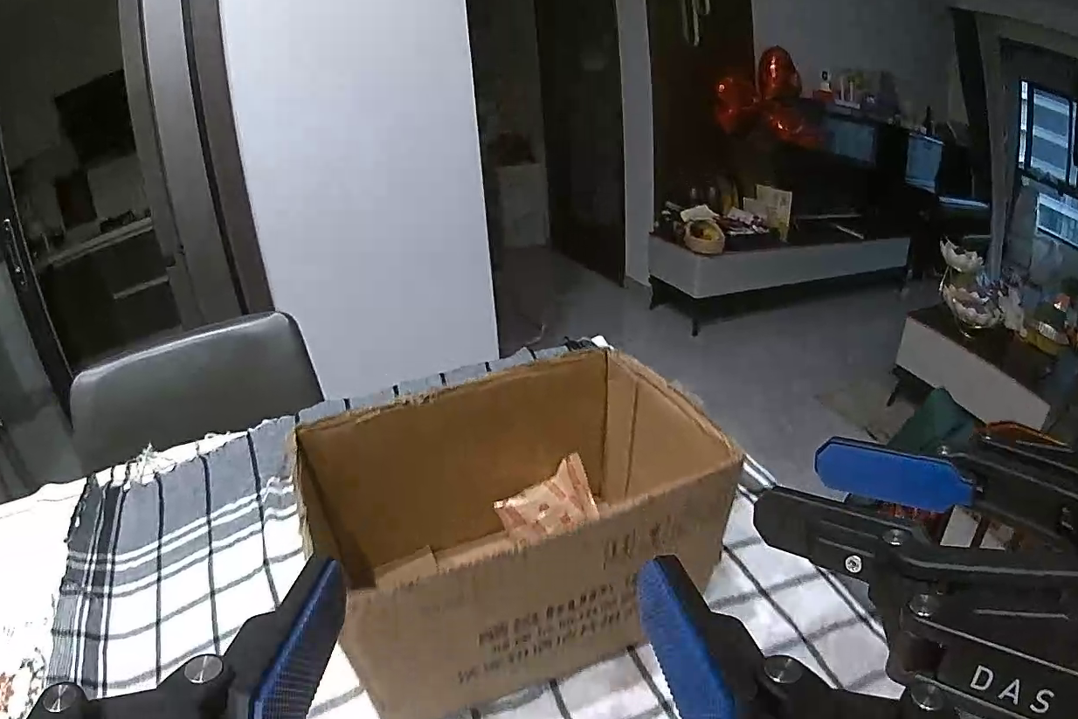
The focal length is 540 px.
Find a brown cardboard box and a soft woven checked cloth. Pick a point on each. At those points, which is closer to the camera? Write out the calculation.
Brown cardboard box: pixel (462, 615), depth ~ 24.6 cm
Soft woven checked cloth: pixel (190, 548), depth ~ 45.4 cm
Comparison: 24.6 < 45.4
Closer: brown cardboard box
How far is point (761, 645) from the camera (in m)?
0.325
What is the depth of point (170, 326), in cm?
282.5
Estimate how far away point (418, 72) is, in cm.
109.4
